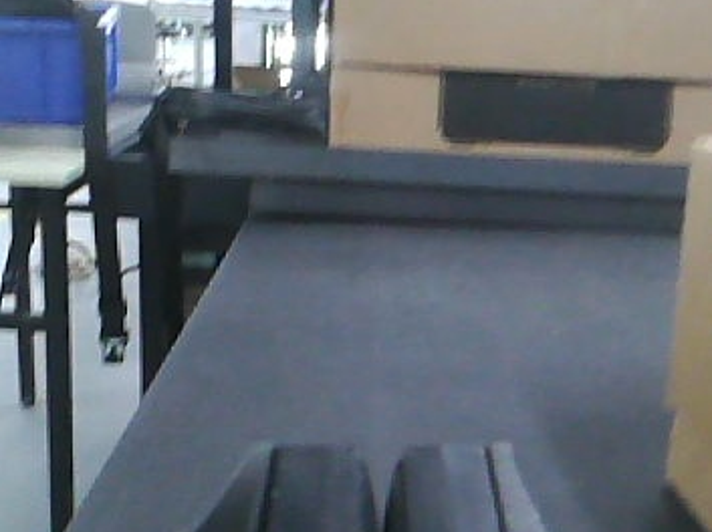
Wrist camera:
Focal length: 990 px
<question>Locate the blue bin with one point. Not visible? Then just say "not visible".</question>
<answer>[5, 67]</answer>
